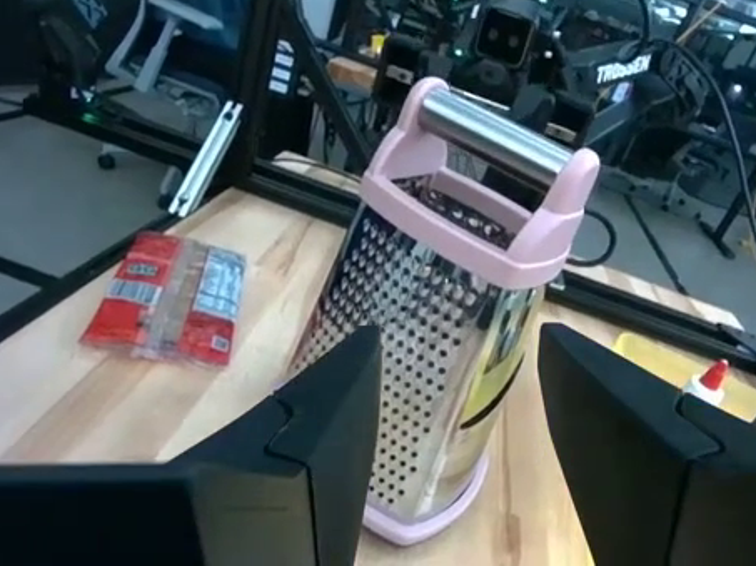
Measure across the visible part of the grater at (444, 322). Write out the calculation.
Real span ≈ 12.2 cm
Edges: (329, 277), (523, 353)
Span in the image = √((523 − 329)² + (353 − 277)²) = 208 px
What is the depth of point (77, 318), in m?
0.42
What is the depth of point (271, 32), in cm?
61.1
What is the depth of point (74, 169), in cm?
234.1
